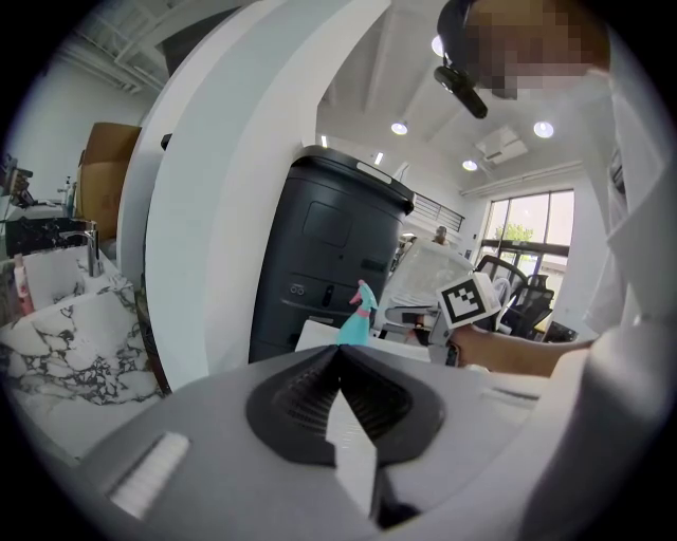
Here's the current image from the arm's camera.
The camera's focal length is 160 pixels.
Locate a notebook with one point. Can't see any notebook
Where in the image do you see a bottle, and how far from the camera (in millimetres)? (355, 318), 367 millimetres
